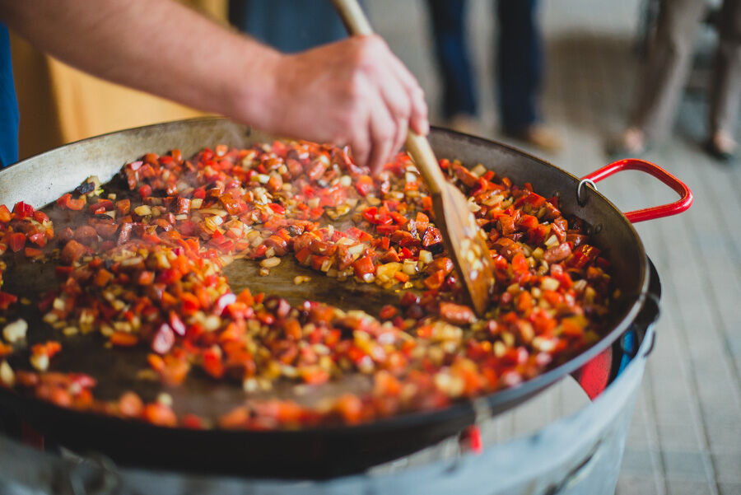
Tell me how far into the scene the shoe near (539,137) sits, measured from the camera.
1) 9.1 feet
2) 17.9 feet

1) 9.1 feet

